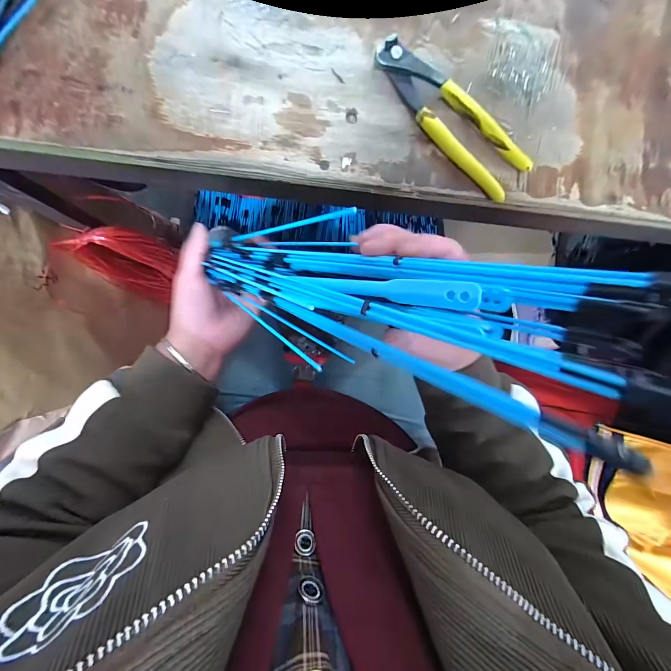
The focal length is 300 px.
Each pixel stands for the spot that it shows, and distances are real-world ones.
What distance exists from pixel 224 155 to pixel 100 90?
0.107 metres

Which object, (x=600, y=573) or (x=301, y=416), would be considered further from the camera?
(x=301, y=416)

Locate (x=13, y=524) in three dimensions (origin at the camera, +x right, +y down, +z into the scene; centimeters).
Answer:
(-22.2, 13.0, 21.0)

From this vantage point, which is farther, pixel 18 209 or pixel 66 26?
pixel 18 209

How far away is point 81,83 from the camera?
0.811 feet

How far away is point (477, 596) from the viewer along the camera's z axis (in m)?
0.118

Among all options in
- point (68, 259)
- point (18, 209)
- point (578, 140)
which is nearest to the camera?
point (578, 140)

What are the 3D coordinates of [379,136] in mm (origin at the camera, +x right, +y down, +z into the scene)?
(40, -181, 277)

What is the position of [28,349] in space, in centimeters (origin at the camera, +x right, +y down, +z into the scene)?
(-40.9, 1.8, 40.6)

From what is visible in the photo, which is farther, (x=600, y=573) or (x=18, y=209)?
(x=18, y=209)

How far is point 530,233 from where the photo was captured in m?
0.695

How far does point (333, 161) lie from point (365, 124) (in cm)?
4.7

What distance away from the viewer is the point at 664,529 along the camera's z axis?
0.459 metres

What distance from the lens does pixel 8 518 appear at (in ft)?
0.684

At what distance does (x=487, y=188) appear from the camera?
0.278 metres

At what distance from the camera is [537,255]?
2.442 ft

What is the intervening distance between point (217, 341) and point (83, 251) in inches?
14.91

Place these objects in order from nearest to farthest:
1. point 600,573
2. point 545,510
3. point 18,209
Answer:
1. point 600,573
2. point 545,510
3. point 18,209

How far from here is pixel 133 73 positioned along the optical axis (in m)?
0.253

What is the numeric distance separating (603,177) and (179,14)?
416 millimetres

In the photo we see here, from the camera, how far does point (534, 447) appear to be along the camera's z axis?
0.850 ft

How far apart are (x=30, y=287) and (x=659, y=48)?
31.68 inches

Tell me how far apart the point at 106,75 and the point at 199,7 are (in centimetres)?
9.8
